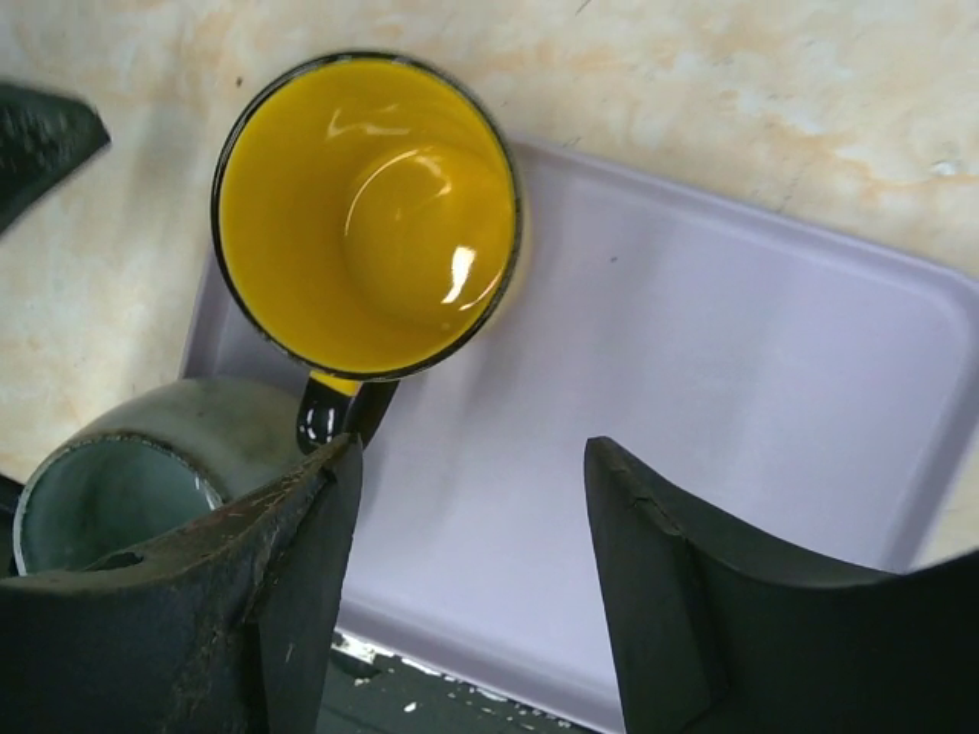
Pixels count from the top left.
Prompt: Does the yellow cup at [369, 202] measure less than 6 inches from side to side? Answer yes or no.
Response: Yes.

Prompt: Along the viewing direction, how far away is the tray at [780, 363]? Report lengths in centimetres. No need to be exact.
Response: About 23 centimetres from the camera.

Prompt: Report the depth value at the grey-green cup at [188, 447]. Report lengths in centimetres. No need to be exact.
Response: Looks like 18 centimetres.

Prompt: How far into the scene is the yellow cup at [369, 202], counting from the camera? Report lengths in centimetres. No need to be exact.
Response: Estimated at 24 centimetres.

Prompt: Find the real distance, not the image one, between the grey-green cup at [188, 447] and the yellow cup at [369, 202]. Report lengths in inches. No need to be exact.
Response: Straight line: 5 inches.

